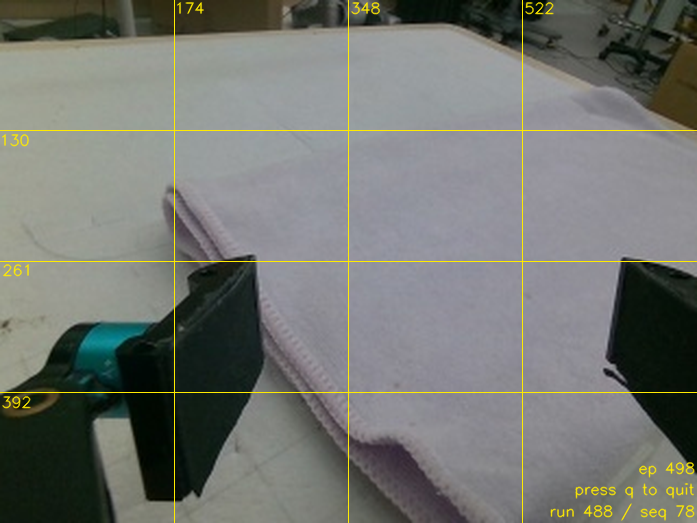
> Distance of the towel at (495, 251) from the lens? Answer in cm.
Approx. 22.9 cm.
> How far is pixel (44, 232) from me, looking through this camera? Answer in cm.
Approx. 20.0 cm.
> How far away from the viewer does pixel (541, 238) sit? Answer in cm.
Approx. 24.3 cm.
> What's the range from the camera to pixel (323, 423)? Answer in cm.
Approx. 14.4 cm.
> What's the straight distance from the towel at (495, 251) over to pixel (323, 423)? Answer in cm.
Approx. 12.9 cm.
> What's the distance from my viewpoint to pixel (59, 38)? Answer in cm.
Approx. 188.6 cm.
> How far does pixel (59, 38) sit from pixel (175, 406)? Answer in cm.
Approx. 228.0 cm.
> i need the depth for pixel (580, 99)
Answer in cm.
Approx. 41.2 cm.
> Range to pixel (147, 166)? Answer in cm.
Approx. 24.6 cm.
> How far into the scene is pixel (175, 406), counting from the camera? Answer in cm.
Approx. 6.7 cm.
